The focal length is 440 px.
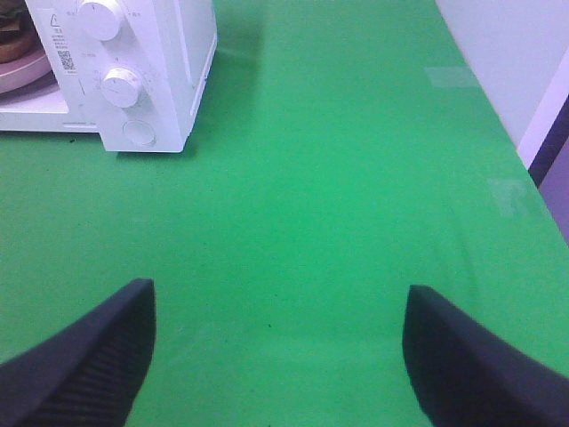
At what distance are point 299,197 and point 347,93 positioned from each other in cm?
21.8

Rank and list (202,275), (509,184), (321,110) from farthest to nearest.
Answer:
1. (321,110)
2. (509,184)
3. (202,275)

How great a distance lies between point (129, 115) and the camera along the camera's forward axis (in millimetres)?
487

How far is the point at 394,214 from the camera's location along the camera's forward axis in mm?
475

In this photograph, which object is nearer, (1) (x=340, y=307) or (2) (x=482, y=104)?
(1) (x=340, y=307)

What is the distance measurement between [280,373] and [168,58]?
0.318 metres

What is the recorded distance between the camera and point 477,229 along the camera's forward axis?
461 millimetres

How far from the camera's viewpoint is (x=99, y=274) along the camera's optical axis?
425 mm

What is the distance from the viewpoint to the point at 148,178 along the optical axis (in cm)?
51.7

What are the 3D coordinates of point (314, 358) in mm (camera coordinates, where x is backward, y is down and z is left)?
(-366, 132, -24)

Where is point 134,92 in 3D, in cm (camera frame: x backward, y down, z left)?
(-44.9, -10.5, 15.1)

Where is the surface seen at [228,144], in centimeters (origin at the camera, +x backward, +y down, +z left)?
(-55.9, -6.7, 7.0)

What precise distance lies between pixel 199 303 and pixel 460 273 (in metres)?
0.245

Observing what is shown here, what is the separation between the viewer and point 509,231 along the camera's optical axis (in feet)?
1.503

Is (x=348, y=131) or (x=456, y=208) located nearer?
(x=456, y=208)

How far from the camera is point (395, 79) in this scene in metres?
0.663

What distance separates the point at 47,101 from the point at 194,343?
0.335 meters

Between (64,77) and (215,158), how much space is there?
179 mm

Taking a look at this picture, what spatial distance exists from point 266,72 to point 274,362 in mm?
455

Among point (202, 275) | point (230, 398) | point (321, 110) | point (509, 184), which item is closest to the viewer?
point (230, 398)

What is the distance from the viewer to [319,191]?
500 mm

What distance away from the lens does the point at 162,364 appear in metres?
0.364

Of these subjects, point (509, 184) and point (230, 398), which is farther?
point (509, 184)
